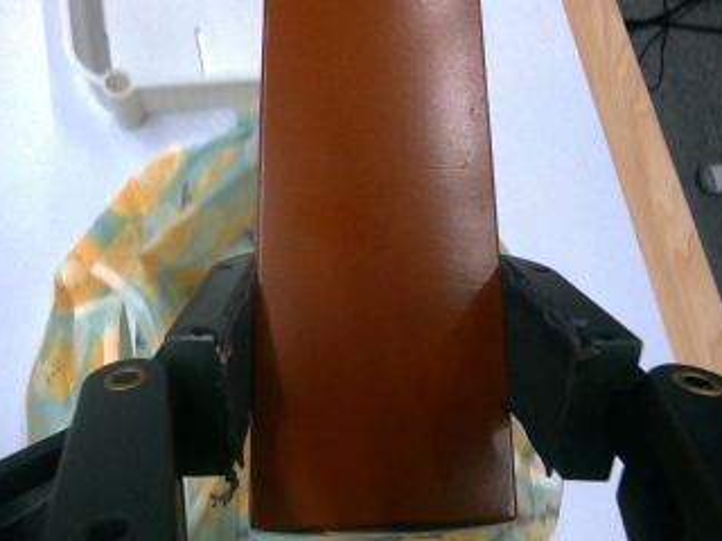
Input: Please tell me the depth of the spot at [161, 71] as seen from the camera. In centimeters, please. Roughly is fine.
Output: I'd say 29 cm.
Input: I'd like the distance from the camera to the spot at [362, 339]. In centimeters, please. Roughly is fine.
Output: Somewhere near 8 cm.
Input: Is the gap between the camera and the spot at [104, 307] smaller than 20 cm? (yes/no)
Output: No.
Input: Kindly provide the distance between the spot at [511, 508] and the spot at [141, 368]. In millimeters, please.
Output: approx 62 mm
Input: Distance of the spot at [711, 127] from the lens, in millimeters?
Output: Its depth is about 1337 mm.
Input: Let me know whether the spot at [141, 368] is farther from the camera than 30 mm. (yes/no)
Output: Yes.
